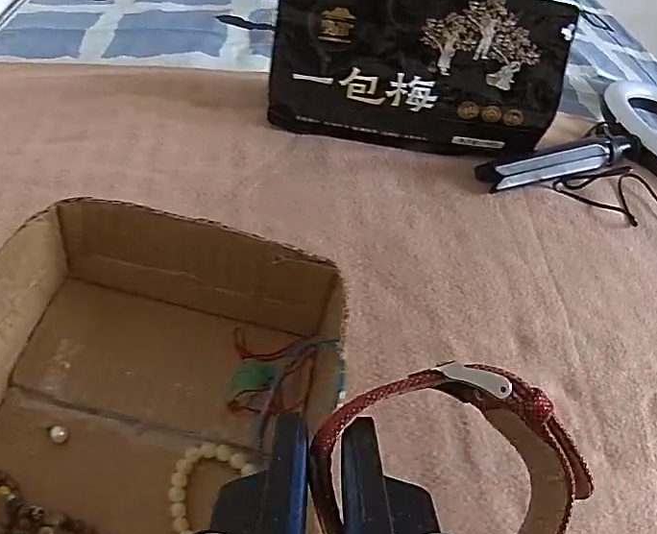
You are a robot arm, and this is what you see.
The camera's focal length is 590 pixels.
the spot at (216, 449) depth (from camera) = 27.4 centimetres
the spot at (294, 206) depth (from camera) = 41.7 centimetres
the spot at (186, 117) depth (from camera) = 46.9 centimetres
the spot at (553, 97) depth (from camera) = 45.1 centimetres
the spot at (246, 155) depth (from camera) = 44.9 centimetres
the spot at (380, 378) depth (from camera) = 33.1 centimetres
